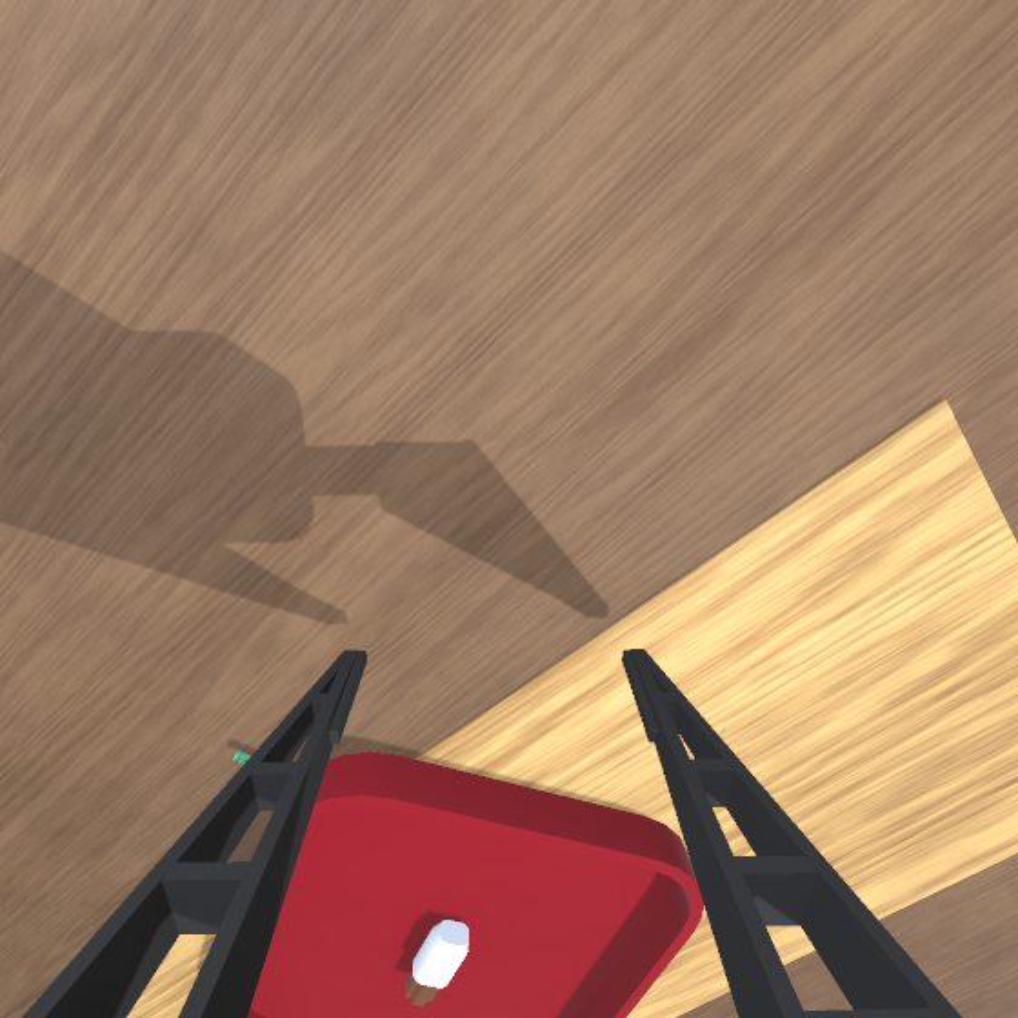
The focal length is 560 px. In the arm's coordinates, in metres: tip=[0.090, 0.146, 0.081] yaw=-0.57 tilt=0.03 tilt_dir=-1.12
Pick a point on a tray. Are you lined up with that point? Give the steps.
Tray: at (499, 888)
Going straight down, the gripper lands at: (494, 629)
Error right in the picture ~ 0.002 m
Error up in the picture ~ -0.122 m
Picture right, in the arm's axes = (cos(yaw), sin(yaw)) = (cos(-0.57), sin(-0.57)) = (0.842, -0.540)
Picture up, in the arm's axes = (-sin(yaw), cos(yaw)) = (0.540, 0.842)
Move = error right * picture right + error up * picture up = 0.002 * (0.842, -0.540) + (-0.122) * (0.540, 0.842) = (-0.064, -0.104) m
Target = tip + move = (0.090, 0.146) + (-0.064, -0.104) = (0.026, 0.042) m
Distance to move = sqrt((-0.064)**2 + (-0.104)**2) = 0.122 m
Lined up (within 0.02 m)? 0.122 >= 0.02, so no
